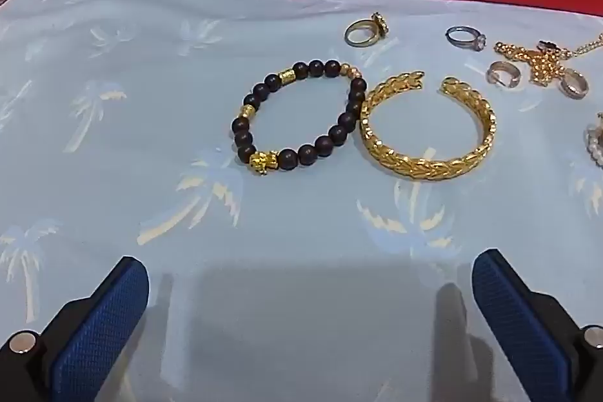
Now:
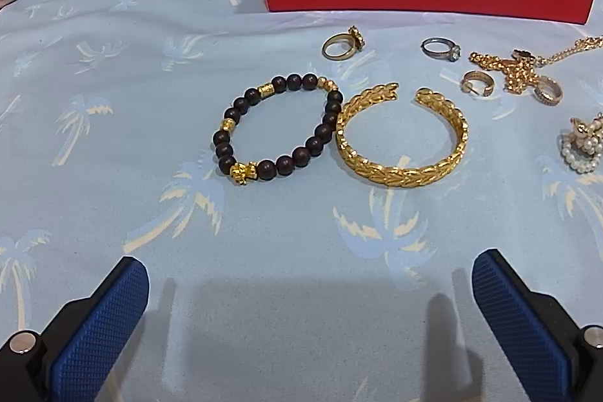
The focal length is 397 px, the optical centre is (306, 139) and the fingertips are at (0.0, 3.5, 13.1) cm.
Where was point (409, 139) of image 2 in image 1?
[435, 130]
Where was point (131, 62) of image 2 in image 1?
[146, 46]
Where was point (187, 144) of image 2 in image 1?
[205, 131]
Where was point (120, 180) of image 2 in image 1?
[134, 168]
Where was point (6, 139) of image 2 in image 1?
[17, 125]
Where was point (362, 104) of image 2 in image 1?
[387, 92]
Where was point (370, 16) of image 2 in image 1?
[393, 3]
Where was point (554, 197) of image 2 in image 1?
[580, 193]
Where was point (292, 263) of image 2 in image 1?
[314, 258]
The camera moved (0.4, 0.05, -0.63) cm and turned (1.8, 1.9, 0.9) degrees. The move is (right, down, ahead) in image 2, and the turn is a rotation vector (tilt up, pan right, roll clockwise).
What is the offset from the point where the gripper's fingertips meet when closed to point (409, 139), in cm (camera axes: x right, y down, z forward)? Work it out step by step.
Match in image 1: (435, 130)
Lens distortion: too large to triangulate
Depth by eye ≈ 17.5 cm
Right of the camera = (x - centre x) × depth / focal length = (409 - 306) × 17.5 / 397 = 4.5 cm
Down from the camera = (y - centre y) × depth / focal length = (139 - 139) × 17.5 / 397 = 0.0 cm
Offset = (right, down, depth) - fingertips = (4.5, 0.0, 17.5) - (0.0, 3.5, 13.1) = (4.5, -3.5, 4.4) cm
Would the fingertips close on that exact spot? no
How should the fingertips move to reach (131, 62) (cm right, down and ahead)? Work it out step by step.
Match in image 1: (146, 46)
Lens distortion: too large to triangulate
Depth by eye ≈ 24.3 cm
Right of the camera ≈ -11.7 cm
Down from the camera ≈ -5.2 cm
Offset = (right, down, depth) - fingertips = (-11.7, -5.2, 24.3) - (0.0, 3.5, 13.1) = (-11.7, -8.7, 11.2) cm
Would the fingertips close on that exact spot? no
